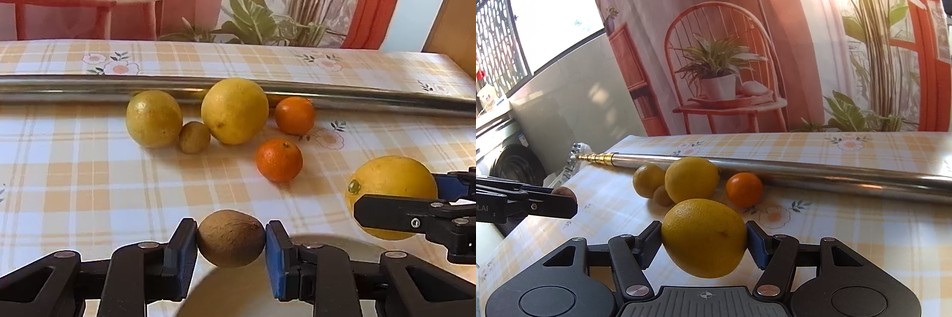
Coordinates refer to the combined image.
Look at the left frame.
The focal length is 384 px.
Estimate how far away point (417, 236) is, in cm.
28.6
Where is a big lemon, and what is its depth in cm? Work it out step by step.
Pixel: (234, 110)
Edge pixels: (209, 128), (263, 90)
Span in the image = sqrt((263 - 209)**2 + (128 - 90)**2) = 66 px
Physical span ~ 5.5 cm
Depth = focal length * physical span / span in the image = 384 * 5.5 / 66 = 32.0 cm
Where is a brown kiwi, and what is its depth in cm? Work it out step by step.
Pixel: (231, 238)
Edge pixels: (231, 210), (231, 267)
Span in the image = 267 - 210 = 57 px
Physical span ~ 2.2 cm
Depth = focal length * physical span / span in the image = 384 * 2.2 / 57 = 14.8 cm
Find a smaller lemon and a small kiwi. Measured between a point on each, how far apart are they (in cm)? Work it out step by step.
Smaller lemon: pixel (153, 118), depth ~ 28.8 cm
Small kiwi: pixel (193, 136), depth ~ 30.5 cm
Difference in the image plane ~ 3.3 cm
Depth difference = 30.5 - 28.8 = 1.7 cm
Total distance = sqrt(difference in the image plane**2 + depth difference**2) = sqrt(3.3**2 + 1.7**2) = 3.7 cm
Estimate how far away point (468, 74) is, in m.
0.634
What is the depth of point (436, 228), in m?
0.160
